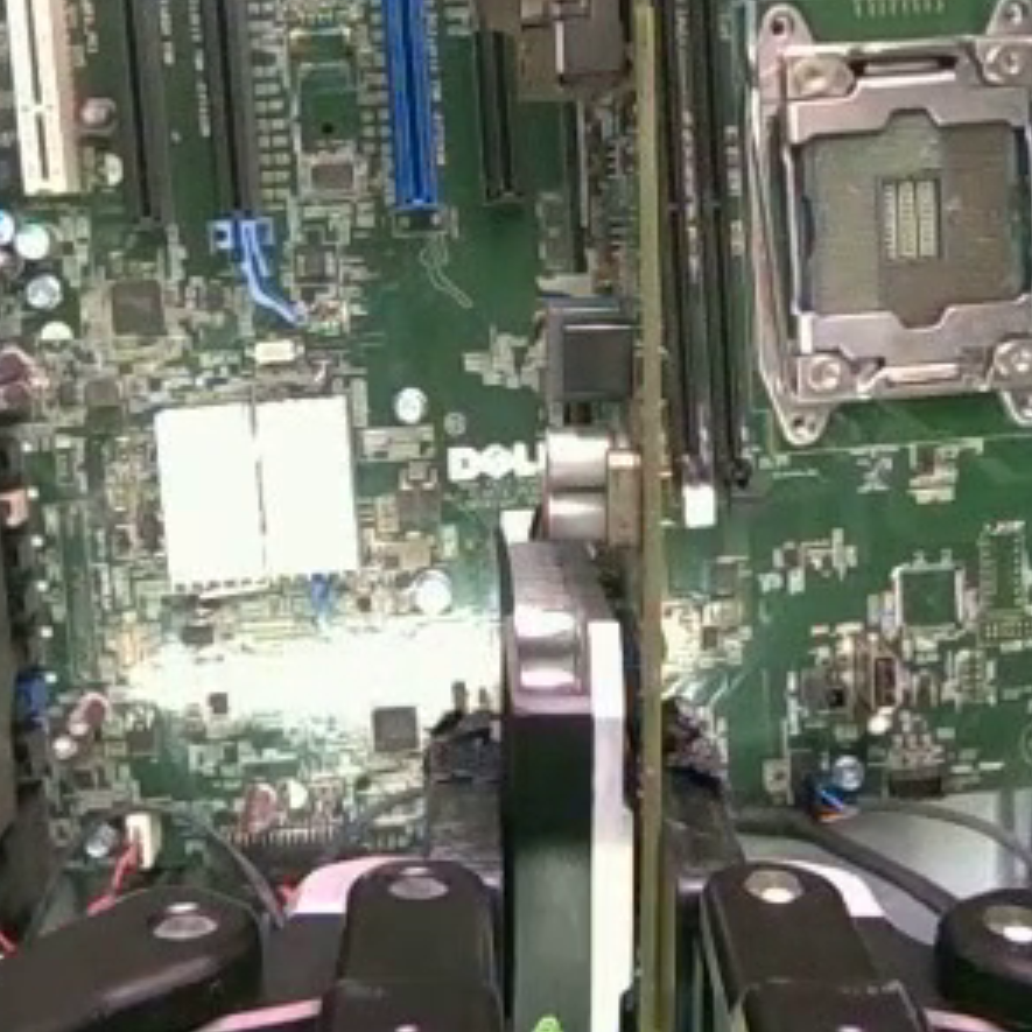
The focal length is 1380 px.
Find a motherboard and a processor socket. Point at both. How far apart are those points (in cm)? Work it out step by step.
Motherboard: at (309, 271), depth ~ 31.9 cm
Processor socket: at (907, 159), depth ~ 32.3 cm
Difference in the image plane ~ 14.2 cm
Depth difference = 32.3 - 31.9 = 0.4 cm
Straight-line distance = sqrt(difference in the image plane**2 + depth difference**2) = sqrt(14.2**2 + 0.4**2) = 14.2 cm
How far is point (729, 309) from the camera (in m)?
0.325
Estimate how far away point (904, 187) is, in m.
0.325
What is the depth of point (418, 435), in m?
0.326
